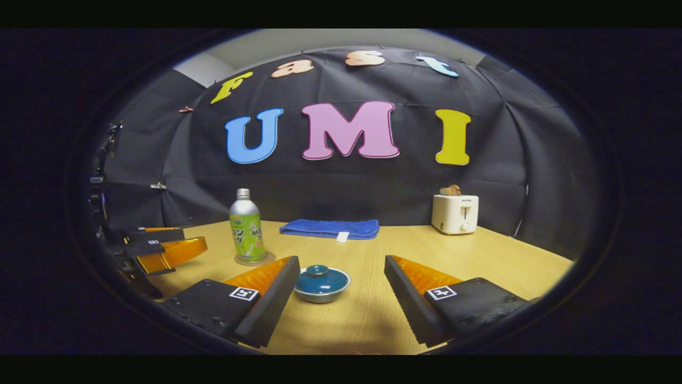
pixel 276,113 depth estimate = 52.6 cm.
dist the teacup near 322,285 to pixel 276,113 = 69.6 cm.
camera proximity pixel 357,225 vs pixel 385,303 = Pixel 385,303.
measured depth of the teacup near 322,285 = 16.4 cm.
